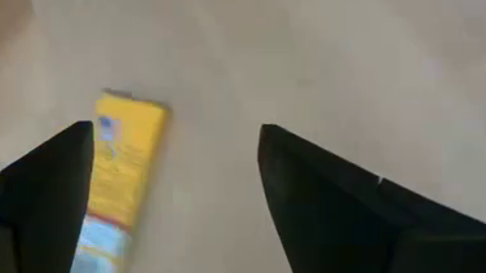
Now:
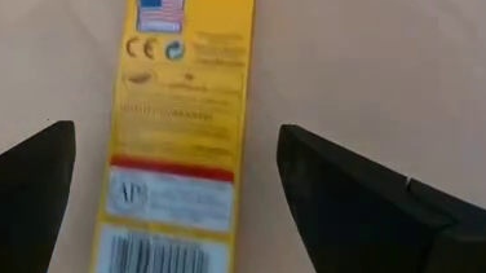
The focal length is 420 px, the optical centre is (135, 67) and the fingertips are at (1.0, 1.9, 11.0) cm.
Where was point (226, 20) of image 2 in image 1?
[140, 141]
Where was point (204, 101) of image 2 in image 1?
[122, 184]
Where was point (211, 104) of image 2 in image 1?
[125, 186]
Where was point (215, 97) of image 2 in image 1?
[127, 182]
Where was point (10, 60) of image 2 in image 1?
[27, 140]
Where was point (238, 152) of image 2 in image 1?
[134, 215]
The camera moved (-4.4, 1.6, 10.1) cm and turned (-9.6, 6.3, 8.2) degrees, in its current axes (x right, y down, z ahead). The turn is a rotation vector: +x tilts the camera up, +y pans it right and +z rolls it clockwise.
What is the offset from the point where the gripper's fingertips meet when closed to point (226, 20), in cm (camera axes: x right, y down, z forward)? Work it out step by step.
Same point in image 1: (140, 141)
Lens distortion: small
With the camera's turn undone = (140, 141) rotated by (9.6, -6.3, -8.2) degrees = (99, 72)
Parallax in x = 99 - 226 = -127 px
Pixels from centre = 99 - 135 = -36 px
Depth = (focal length * move right - pixels from centre * move ahead) / parallax = (420 * (-4.4) - (-36) * 10.1) / (-127) = (-1848 - (-363.6)) / (-127) = -1484.4 / (-127) = 11.7 cm
Right of the camera = (x - centre x) * depth / focal length = (226 - 135) * 11.7 / 420 = 2.5 cm
Down from the camera = (y - centre y) * depth / focal length = (20 - 67) * 11.7 / 420 = -1.3 cm
From the fingertips = (right, down, depth) - fingertips = (2.5, -1.3, 11.7) - (1.0, 1.9, 11.0) = (1.5, -3.2, 0.7) cm
If I closed now, would that point be between the fingertips? no
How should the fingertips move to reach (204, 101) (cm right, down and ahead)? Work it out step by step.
Same point in image 1: (122, 184)
Lens distortion: small
With the camera's turn undone = (122, 184) rotated by (9.6, -6.3, -8.2) degrees = (88, 116)
Parallax in x = 88 - 204 = -116 px
Pixels from centre = 88 - 135 = -47 px
Depth = (focal length * move right - pixels from centre * move ahead) / parallax = (420 * (-4.4) - (-47) * 10.1) / (-116) = (-1848 - (-474.7)) / (-116) = -1373.3 / (-116) = 11.8 cm
Right of the camera = (x - centre x) * depth / focal length = (204 - 135) * 11.8 / 420 = 1.9 cm
Down from the camera = (y - centre y) * depth / focal length = (101 - 67) * 11.8 / 420 = 1.0 cm
From the fingertips = (right, down, depth) - fingertips = (1.9, 1.0, 11.8) - (1.0, 1.9, 11.0) = (0.9, -0.9, 0.8) cm
If I closed now, would that point be between the fingertips? maybe
